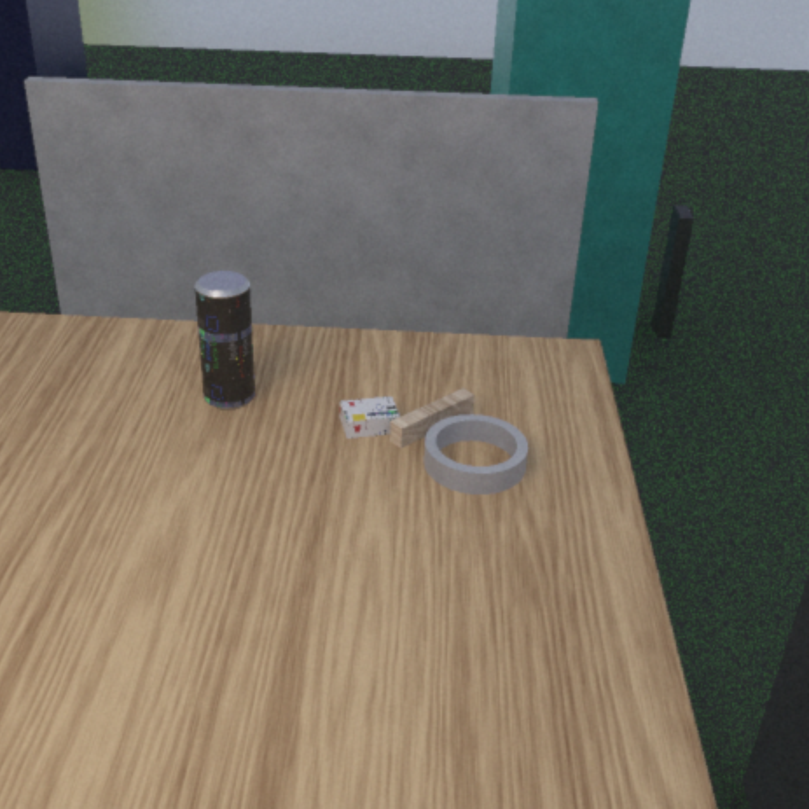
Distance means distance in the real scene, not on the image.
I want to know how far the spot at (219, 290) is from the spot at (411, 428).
225 mm
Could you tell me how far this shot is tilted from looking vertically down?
57°
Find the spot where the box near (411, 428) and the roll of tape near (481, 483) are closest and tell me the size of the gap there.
13 mm
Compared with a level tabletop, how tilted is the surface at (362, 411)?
2°
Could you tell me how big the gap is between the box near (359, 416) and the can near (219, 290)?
93 mm
